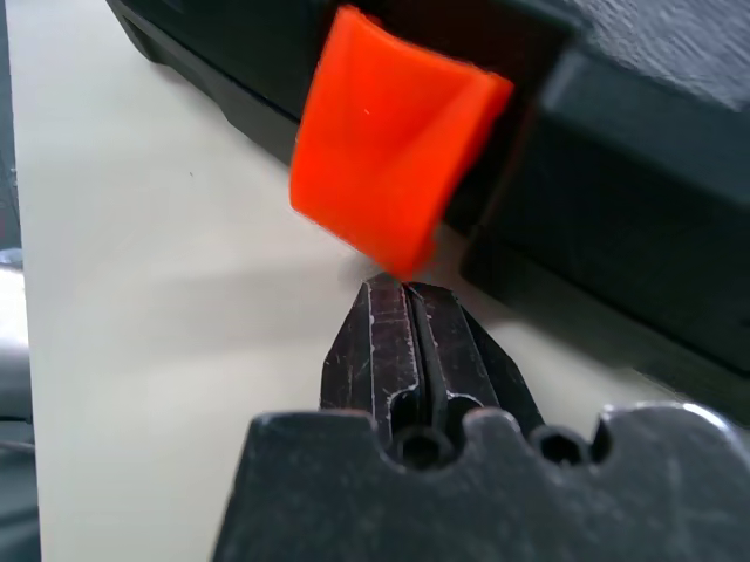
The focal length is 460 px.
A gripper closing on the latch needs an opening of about 2.9cm.
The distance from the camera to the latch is 7.6cm.
